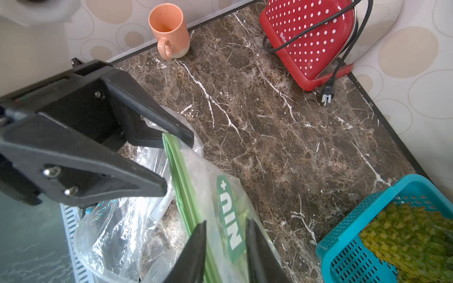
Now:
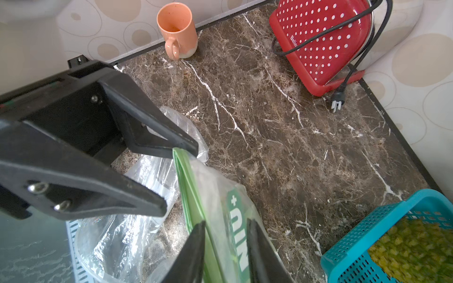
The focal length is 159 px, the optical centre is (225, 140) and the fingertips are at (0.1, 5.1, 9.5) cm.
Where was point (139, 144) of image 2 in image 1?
[138, 137]
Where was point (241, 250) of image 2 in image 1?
[232, 230]
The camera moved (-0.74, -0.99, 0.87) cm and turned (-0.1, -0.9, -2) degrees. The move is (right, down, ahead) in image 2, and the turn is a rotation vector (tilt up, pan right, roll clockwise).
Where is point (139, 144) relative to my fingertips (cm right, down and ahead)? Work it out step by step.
Match in image 1: (138, 137)
Lens distortion: small
Without the rotation = (138, 137) rotated by (0.1, 0.9, 2) degrees = (141, 134)
Disparity in y = 134 - 144 = -10 px
Pixels from centre = 134 - 140 = -6 px
Depth = (focal length × move down - pixels from centre × move ahead) / disparity = (159 × (-0.99) - (-6) × 0.87) / (-10) = (-157.41 - (-5.22)) / (-10) = -152.19 / (-10) = 15.2 cm
Right of the camera = (x - centre x) × depth / focal length = (139 - 225) × 15.2 / 159 = -8.2 cm
Down from the camera = (y - centre y) × depth / focal length = (144 - 140) × 15.2 / 159 = 0.4 cm
Offset = (right, down, depth) - fingertips = (-8.2, 0.4, 15.2) - (0.1, 5.1, 9.5) = (-8.3, -4.7, 5.7) cm
Would closing now pinch that exact spot? no
